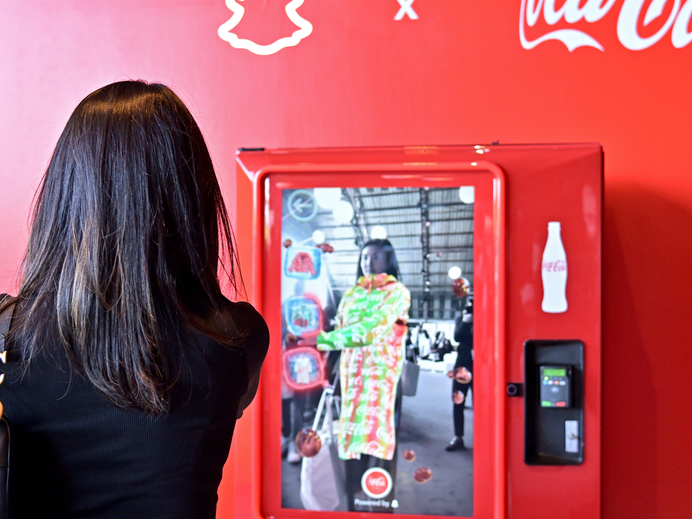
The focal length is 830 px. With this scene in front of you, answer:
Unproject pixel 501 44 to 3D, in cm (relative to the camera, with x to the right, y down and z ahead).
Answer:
(52, -72, 276)

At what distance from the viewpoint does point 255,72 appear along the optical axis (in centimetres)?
291

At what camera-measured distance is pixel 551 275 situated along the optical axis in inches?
84.7

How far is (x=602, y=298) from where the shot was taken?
2.40m

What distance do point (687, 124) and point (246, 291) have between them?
150 centimetres

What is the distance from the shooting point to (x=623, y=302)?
2684 millimetres

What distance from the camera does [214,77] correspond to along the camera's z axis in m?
2.93

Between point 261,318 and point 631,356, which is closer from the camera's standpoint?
point 261,318

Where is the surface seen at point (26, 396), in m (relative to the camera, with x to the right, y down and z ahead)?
(-0.37, 0.16, 0.95)

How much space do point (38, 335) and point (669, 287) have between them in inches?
86.9

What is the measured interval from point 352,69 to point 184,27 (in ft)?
2.06

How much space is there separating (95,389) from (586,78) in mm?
2200

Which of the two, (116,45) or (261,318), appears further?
(116,45)

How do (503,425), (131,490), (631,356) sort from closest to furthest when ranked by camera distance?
(131,490), (503,425), (631,356)

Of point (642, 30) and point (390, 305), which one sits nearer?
point (390, 305)

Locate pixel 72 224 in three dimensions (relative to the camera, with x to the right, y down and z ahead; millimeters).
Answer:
(-327, -41, 986)

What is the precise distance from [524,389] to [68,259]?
1.46 metres

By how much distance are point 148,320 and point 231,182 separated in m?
2.00

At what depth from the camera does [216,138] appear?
293cm

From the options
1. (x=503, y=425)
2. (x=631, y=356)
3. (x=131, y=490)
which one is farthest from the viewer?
(x=631, y=356)

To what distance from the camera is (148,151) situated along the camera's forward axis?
101cm

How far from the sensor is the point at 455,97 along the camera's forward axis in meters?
2.79

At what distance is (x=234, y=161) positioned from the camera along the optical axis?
9.55 feet
